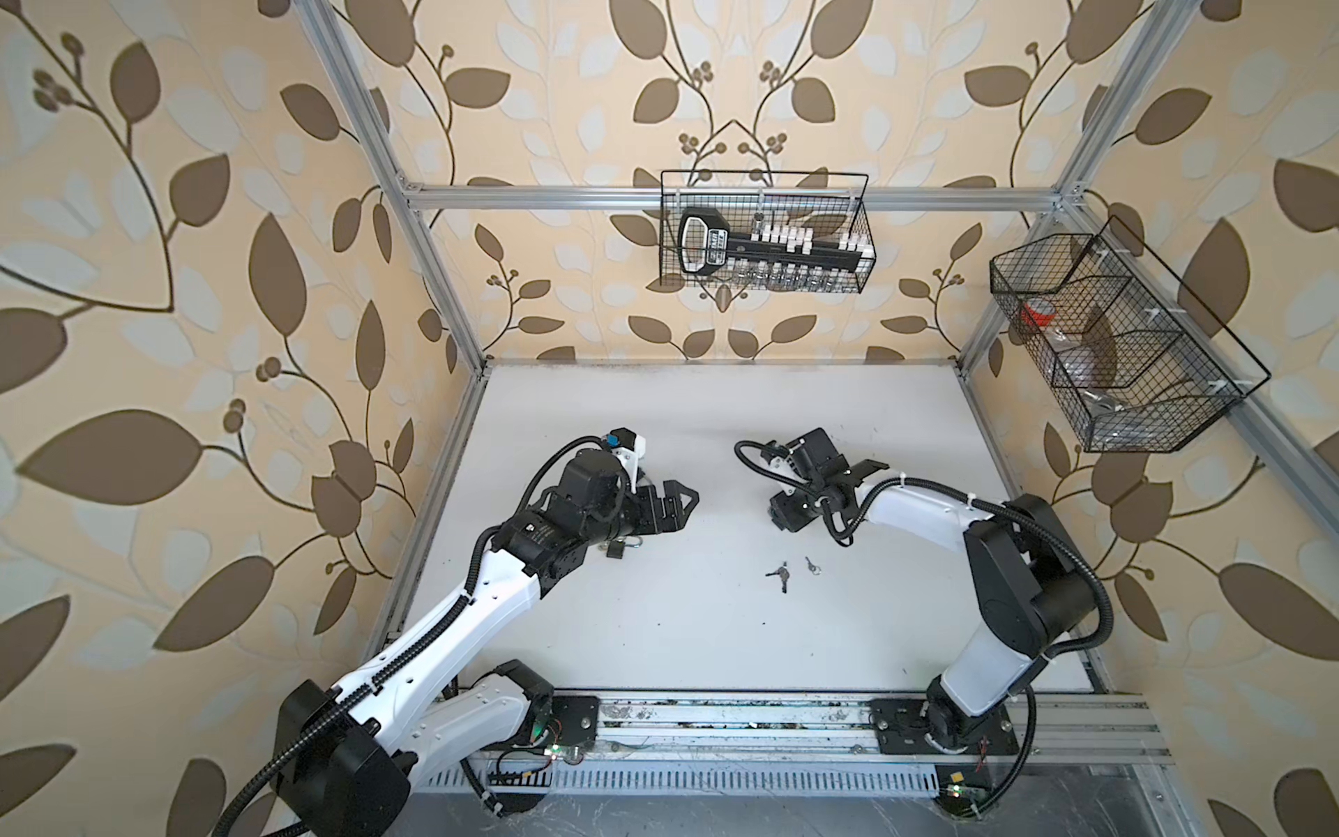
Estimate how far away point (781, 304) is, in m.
1.138
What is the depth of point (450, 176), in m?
0.930
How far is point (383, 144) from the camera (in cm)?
86.9
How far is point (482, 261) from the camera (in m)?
1.068
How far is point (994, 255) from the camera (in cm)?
86.3
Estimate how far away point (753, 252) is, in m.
0.854
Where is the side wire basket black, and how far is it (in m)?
(1135, 363), 0.743 m
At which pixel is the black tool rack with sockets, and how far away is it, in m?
(771, 256), 0.867 m
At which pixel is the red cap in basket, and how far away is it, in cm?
(1038, 312), 89.3 cm
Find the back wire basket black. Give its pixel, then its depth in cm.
(721, 231), 84.0 cm
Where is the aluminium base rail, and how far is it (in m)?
(692, 727), 0.760 m
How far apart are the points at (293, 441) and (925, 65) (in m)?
1.081
